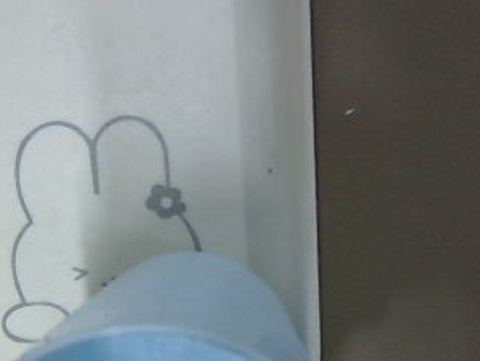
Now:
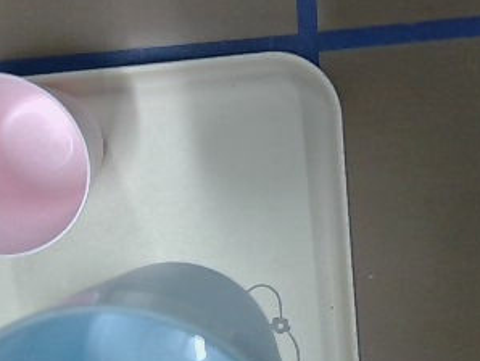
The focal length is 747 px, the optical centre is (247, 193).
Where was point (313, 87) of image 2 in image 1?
out of view
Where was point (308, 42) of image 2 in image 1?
out of view
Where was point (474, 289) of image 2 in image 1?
out of view
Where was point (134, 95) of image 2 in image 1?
out of view
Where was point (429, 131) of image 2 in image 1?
out of view
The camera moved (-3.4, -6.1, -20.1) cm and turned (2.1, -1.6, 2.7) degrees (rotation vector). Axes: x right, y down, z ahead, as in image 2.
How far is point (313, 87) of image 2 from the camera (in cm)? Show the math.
Same point in image 1: out of view, so can't triangulate
Depth ≈ 37.9 cm
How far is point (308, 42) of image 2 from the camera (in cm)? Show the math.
Same point in image 1: out of view, so can't triangulate
Depth ≈ 38.1 cm
